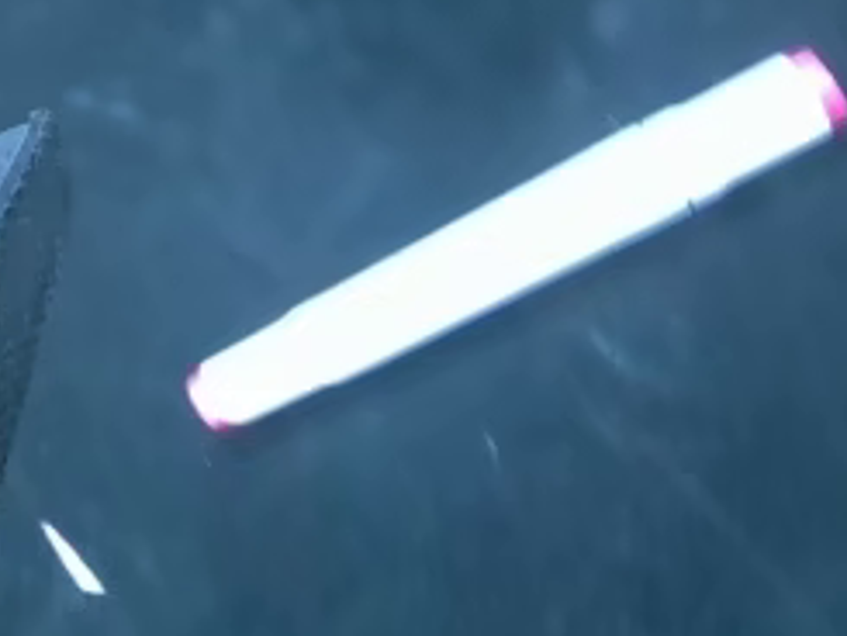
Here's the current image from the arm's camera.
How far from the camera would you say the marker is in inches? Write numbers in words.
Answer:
Nine inches.
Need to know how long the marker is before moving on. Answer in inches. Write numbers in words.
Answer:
Six inches.
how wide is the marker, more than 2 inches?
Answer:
No.
